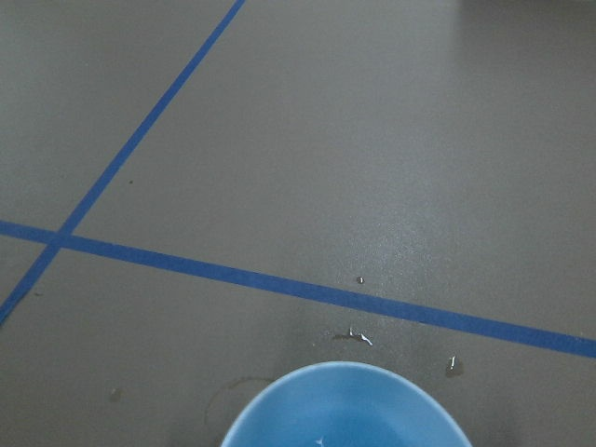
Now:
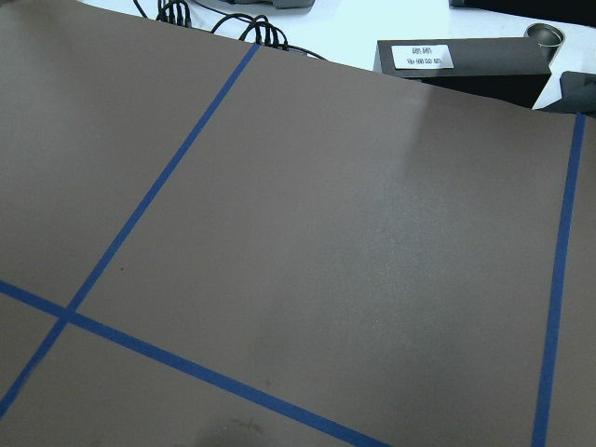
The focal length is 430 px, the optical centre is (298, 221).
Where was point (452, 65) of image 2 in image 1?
out of view
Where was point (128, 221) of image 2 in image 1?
[132, 137]
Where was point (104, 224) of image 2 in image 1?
[102, 144]
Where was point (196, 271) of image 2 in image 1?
[228, 174]
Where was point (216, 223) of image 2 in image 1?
[244, 128]
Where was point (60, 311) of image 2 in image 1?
[50, 236]
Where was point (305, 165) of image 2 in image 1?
[338, 67]
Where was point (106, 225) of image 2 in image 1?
[104, 144]
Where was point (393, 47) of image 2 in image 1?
out of view
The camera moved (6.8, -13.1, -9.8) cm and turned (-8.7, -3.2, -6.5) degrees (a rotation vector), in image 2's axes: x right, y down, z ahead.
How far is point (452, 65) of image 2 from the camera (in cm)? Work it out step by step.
Match in image 1: out of view, so can't triangulate
Estimated depth ≈ 58.2 cm
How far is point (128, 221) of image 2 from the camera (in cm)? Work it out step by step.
Match in image 1: (132, 137)
Lens distortion: small
With the camera's turn undone = (132, 137) rotated by (8.7, 3.2, 6.5) degrees = (167, 51)
Parallax in y = 51 - 221 = -170 px
Pixels from centre = 51 - 221 = -170 px
Depth = (focal length × move down - pixels from centre × move ahead) / parallax = (430 × (-13.1) - (-170) × (-9.8)) / (-170) = (-5633 - 1666) / (-170) = -7299 / (-170) = 42.9 cm
